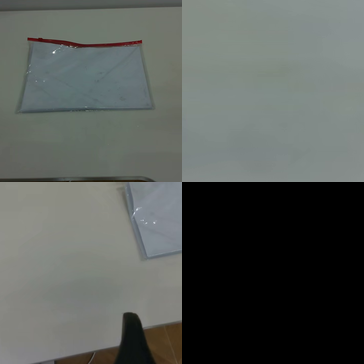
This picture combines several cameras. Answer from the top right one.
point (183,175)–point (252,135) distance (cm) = 7
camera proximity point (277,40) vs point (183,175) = point (183,175)
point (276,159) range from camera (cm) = 51
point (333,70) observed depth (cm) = 57
